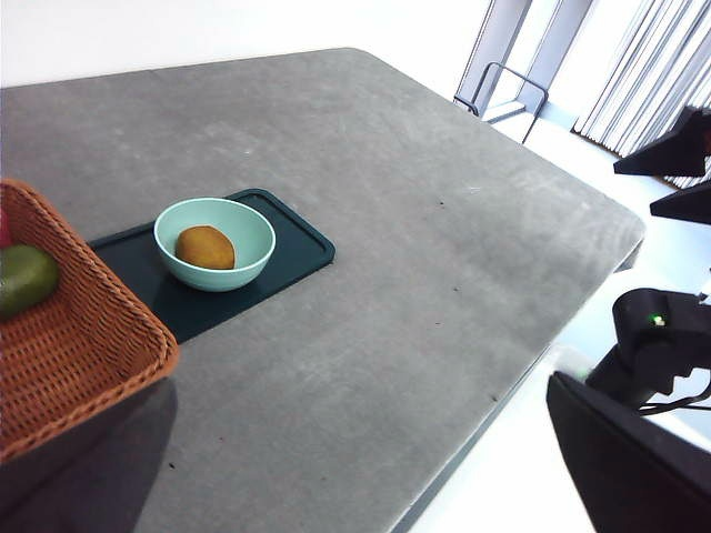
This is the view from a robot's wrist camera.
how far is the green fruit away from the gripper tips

around 419 millimetres

